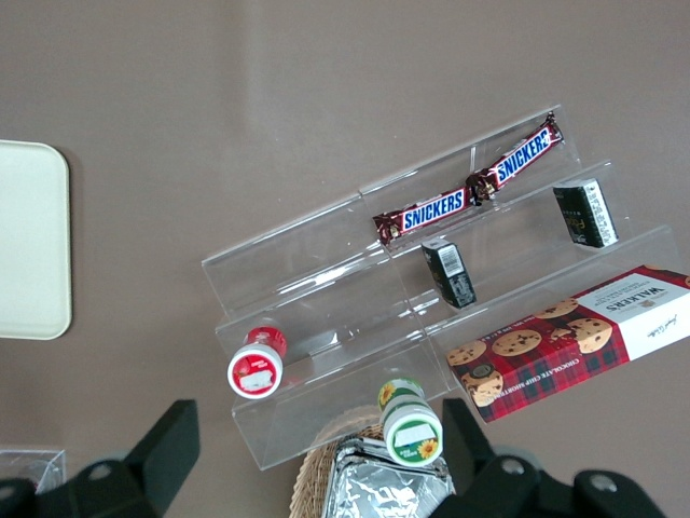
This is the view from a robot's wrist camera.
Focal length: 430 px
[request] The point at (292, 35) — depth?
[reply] 54.6 cm
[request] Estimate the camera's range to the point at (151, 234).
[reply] 56.9 cm
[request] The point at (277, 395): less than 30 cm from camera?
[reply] No
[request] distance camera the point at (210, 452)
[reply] 61.6 cm
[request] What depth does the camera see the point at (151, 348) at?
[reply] 58.9 cm
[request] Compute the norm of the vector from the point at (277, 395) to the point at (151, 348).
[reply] 22.1 cm
